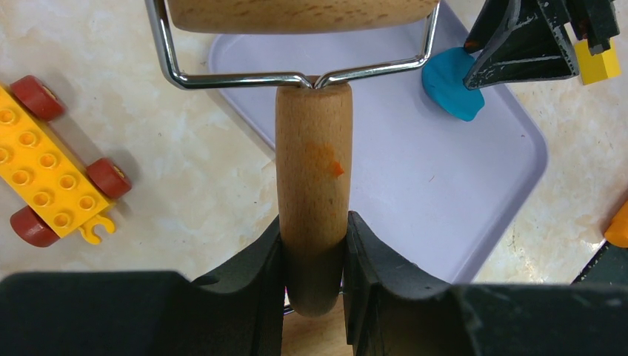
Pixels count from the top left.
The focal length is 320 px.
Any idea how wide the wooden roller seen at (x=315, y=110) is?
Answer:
roughly 0.9 inches
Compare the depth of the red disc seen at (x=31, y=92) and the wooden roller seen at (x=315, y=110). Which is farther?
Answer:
the red disc
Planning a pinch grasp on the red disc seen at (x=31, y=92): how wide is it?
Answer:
roughly 0.6 inches
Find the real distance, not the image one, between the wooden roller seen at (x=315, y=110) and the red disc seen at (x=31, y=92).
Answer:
roughly 8.0 inches
